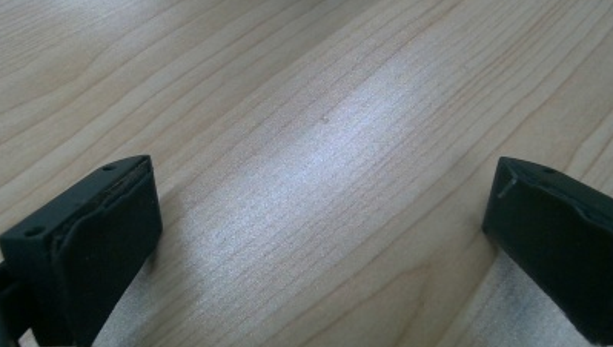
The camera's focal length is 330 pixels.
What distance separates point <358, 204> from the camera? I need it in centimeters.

10.0 cm

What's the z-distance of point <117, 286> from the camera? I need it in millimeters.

68 mm

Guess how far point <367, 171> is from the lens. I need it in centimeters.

10.5 cm

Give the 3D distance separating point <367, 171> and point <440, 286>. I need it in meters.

0.038 m

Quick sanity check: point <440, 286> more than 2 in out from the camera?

yes

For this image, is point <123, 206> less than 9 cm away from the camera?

yes

